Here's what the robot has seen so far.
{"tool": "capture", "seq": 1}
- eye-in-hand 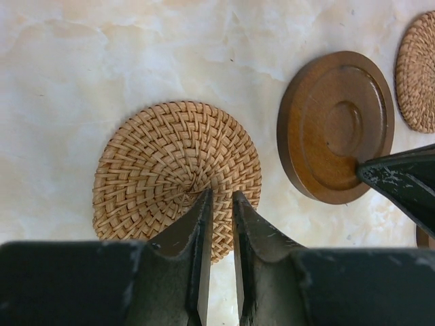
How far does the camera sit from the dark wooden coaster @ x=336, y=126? Approx. 189 millimetres
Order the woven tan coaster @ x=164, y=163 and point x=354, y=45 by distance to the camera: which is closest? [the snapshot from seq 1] The woven tan coaster @ x=164, y=163
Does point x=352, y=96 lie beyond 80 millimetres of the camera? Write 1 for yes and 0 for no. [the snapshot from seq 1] 1
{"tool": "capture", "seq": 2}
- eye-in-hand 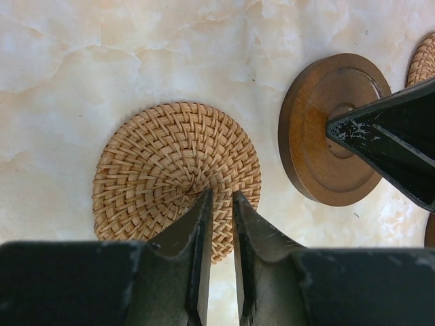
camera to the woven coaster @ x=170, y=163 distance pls Approx. 142 millimetres
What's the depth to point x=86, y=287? Approx. 31 millimetres
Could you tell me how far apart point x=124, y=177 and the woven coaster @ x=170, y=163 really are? Approx. 24 millimetres
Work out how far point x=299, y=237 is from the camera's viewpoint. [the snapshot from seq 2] Approx. 195 millimetres
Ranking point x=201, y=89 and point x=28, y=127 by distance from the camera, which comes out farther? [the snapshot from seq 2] Point x=201, y=89
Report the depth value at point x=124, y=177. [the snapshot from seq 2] Approx. 134 millimetres
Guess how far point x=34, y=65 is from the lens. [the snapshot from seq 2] Approx. 117 millimetres
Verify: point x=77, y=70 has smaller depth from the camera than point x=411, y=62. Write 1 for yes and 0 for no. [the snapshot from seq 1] 1
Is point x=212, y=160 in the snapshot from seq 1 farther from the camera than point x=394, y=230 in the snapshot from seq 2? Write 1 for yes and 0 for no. 0
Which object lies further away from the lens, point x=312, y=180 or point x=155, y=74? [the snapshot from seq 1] Point x=312, y=180
